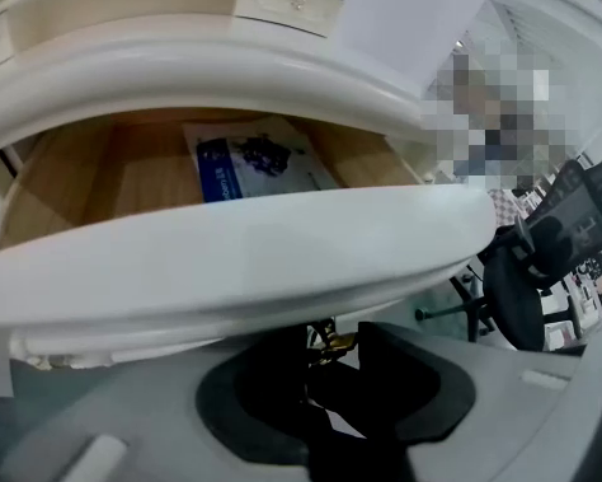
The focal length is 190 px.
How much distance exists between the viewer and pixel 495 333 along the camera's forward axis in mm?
901

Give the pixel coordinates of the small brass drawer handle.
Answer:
[332, 340]

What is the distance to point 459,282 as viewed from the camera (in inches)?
38.18

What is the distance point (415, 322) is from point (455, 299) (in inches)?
18.54

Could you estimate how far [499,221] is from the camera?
4.975 feet

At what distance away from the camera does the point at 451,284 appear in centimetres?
111.6

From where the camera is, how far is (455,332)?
3.046 ft

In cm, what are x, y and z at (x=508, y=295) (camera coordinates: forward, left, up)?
(53.8, -89.9, -26.5)

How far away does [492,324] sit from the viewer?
85.9 centimetres

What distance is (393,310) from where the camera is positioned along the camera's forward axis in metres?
0.905

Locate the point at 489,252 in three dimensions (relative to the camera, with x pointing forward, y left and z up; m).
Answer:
(0.638, -0.872, -0.068)

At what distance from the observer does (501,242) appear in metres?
0.593
